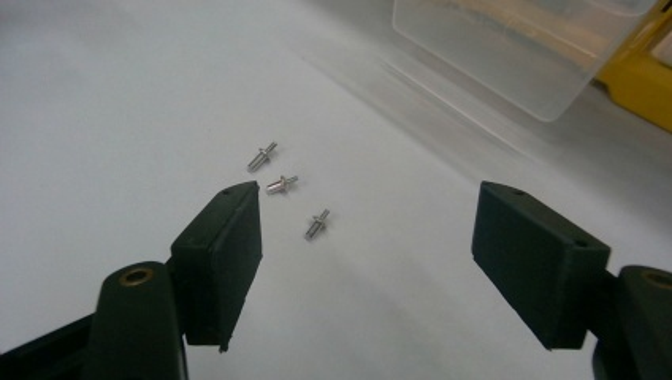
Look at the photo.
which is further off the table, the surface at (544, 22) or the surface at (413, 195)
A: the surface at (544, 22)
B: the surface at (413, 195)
A
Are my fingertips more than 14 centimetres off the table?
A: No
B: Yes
A
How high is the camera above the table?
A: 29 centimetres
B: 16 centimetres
B
